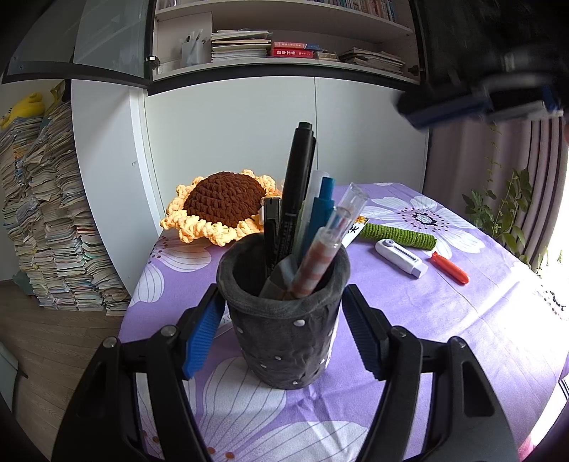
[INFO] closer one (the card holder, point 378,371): no card holder visible
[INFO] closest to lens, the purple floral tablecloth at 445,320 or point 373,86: the purple floral tablecloth at 445,320
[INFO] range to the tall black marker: 104 mm
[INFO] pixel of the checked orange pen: no checked orange pen visible
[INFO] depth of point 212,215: 284 mm
